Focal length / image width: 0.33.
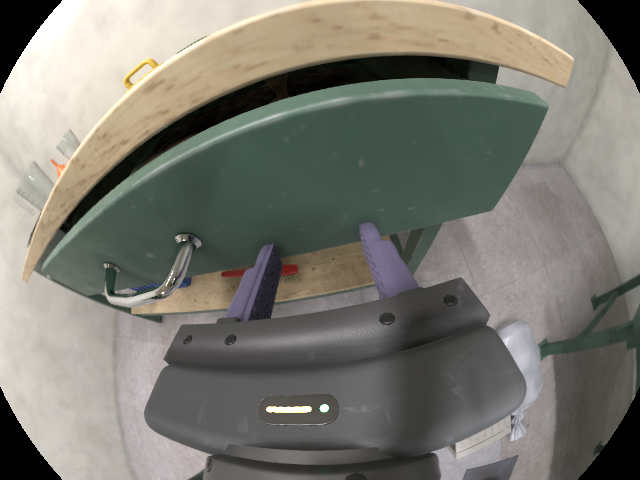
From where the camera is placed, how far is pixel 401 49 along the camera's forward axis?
76 mm

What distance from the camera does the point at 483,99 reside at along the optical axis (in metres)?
0.063

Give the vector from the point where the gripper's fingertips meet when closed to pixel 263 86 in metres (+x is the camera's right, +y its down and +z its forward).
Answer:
(-0.131, -0.363, 0.241)

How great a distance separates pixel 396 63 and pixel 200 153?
30.9cm

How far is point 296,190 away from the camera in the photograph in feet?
0.356

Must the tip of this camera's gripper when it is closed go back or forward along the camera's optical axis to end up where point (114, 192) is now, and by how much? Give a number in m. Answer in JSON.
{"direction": "back", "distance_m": 0.066}

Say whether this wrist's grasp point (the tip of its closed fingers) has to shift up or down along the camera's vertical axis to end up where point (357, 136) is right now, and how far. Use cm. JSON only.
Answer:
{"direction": "up", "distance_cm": 4.9}

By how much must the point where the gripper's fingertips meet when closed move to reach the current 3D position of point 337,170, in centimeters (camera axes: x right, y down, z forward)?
(0.9, -3.8, -5.3)

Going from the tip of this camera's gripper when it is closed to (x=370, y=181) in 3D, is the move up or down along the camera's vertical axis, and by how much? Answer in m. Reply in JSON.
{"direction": "up", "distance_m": 0.036}

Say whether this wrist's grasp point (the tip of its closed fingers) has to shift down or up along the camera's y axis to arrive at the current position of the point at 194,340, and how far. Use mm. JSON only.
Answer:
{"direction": "down", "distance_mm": 33}

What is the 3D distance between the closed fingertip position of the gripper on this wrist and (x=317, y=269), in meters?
0.555

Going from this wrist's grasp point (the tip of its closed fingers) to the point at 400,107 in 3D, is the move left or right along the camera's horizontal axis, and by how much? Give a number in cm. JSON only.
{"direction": "right", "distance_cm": 3.4}

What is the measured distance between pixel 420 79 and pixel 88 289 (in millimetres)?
479

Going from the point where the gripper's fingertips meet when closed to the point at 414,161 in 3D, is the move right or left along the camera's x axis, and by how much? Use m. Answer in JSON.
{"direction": "right", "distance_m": 0.050}

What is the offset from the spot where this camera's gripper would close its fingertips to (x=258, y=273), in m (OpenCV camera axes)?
(-0.035, 0.015, -0.034)

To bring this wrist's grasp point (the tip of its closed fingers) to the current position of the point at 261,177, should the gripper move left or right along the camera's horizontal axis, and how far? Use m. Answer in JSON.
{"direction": "left", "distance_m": 0.028}

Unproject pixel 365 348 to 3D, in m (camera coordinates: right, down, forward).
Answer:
(0.012, 0.028, 0.049)

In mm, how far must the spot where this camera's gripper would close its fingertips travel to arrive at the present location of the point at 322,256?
568

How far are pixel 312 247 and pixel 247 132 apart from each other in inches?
4.18

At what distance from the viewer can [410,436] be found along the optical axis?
2.6 cm
